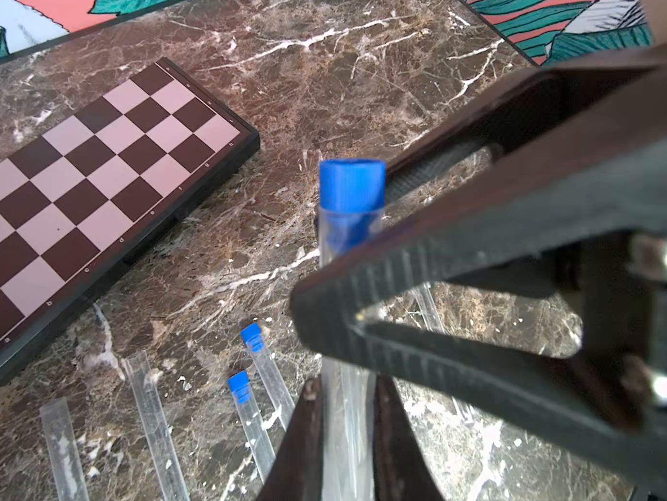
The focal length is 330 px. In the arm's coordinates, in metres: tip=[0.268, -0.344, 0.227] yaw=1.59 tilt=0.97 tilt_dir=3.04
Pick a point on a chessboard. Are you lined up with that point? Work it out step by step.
Chessboard: at (3, 260)
Spot straight below the gripper: (342, 389)
Error right in the picture ≈ -0.242 m
Error up in the picture ≈ 0.087 m
Picture right, in the arm's axes = (cos(yaw), sin(yaw)) = (cos(1.59), sin(1.59)) = (-0.019, 1.000)
Picture up, in the arm's axes = (-sin(yaw), cos(yaw)) = (-1.000, -0.019)
Move = error right × picture right + error up × picture up = -0.242 × (-0.019, 1.000) + 0.087 × (-1.000, -0.019) = (-0.082, -0.244) m
New position = tip + move = (0.268, -0.344) + (-0.082, -0.244) = (0.186, -0.588) m
Distance to move = √((-0.082)² + (-0.244)²) = 0.257 m
Lined up (within 0.02 m)? 0.257 ≥ 0.02, so no
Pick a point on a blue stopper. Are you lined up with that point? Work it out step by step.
Blue stopper: at (251, 334)
Spot straight below the gripper: (342, 389)
Error right in the picture ≈ -0.045 m
Error up in the picture ≈ 0.040 m
Picture right, in the arm's axes = (cos(yaw), sin(yaw)) = (cos(1.59), sin(1.59)) = (-0.019, 1.000)
Picture up, in the arm's axes = (-sin(yaw), cos(yaw)) = (-1.000, -0.019)
Move = error right × picture right + error up × picture up = -0.045 × (-0.019, 1.000) + 0.040 × (-1.000, -0.019) = (-0.039, -0.046) m
New position = tip + move = (0.268, -0.344) + (-0.039, -0.046) = (0.229, -0.390) m
Distance to move = √((-0.039)² + (-0.046)²) = 0.060 m
Lined up (within 0.02 m)? 0.060 ≥ 0.02, so no
